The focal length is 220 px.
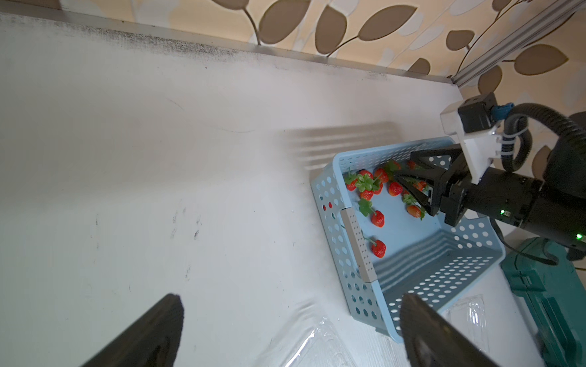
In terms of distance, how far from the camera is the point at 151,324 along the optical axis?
3.04 inches

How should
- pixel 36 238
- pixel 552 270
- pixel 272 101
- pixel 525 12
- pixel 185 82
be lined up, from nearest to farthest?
pixel 36 238
pixel 185 82
pixel 272 101
pixel 552 270
pixel 525 12

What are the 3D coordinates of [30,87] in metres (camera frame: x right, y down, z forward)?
(-0.290, -0.099, 0.242)

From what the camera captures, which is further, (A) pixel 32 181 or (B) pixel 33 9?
(B) pixel 33 9

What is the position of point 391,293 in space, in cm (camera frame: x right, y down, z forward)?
(14.8, 15.4, 34.2)

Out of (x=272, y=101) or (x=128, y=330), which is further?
(x=272, y=101)

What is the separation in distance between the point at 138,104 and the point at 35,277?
0.640ft

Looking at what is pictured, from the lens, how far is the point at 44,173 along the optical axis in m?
0.226

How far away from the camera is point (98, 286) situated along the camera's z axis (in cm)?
21.9

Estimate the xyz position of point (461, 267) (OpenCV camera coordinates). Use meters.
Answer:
(0.273, 0.126, 0.365)

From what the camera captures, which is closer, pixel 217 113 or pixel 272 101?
pixel 217 113

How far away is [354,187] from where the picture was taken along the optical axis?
0.368 m

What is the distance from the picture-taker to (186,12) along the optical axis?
0.337m

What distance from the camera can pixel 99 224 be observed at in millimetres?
232

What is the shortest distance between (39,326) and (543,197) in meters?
0.520

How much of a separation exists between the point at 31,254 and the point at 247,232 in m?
0.202

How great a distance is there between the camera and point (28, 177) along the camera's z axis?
0.722ft

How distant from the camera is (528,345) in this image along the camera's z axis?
454 millimetres

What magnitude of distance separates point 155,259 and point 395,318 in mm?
290

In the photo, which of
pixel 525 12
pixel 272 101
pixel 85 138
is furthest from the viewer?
pixel 525 12

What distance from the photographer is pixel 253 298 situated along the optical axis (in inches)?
10.71

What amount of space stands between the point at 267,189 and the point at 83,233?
8.02 inches

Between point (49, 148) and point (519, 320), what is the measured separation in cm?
81.6
